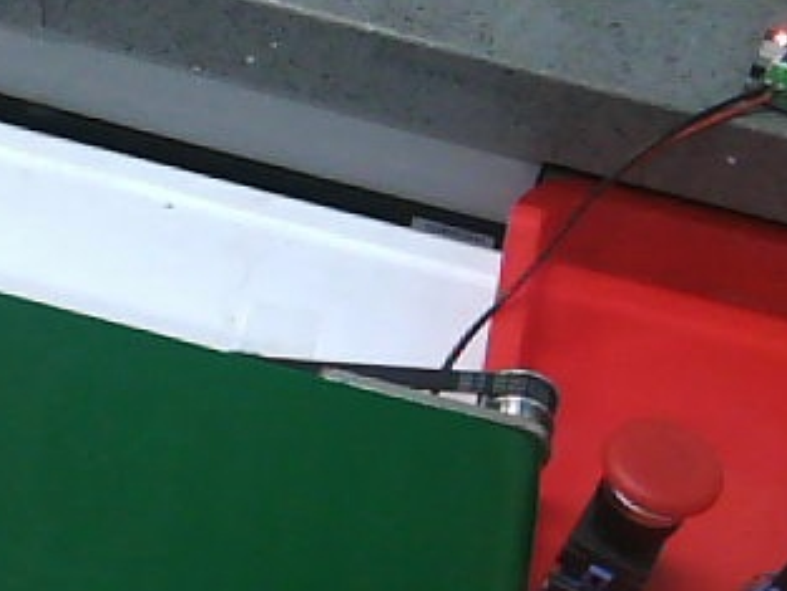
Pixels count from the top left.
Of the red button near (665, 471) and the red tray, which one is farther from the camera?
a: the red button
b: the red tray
b
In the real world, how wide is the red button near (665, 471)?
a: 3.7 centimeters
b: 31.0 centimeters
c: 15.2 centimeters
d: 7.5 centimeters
a
